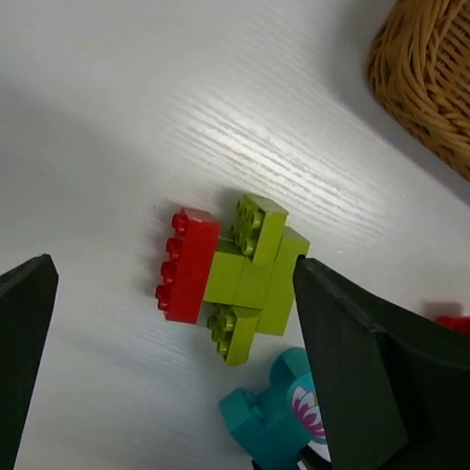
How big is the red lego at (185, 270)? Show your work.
True span ~ 6.7 cm
Edges: (174, 320), (199, 210)
Span in pixels = sqrt((199 - 174)**2 + (320 - 210)**2) = 113 px
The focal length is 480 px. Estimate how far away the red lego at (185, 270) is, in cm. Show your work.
Depth = focal length * true span / span in pixels = 480 * 6.7 / 113 = 28.5 cm
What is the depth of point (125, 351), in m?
0.315
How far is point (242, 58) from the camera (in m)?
0.284
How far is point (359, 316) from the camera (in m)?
0.094
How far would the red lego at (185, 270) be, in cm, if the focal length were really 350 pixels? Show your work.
Depth = focal length * true span / span in pixels = 350 * 6.7 / 113 = 20.8 cm
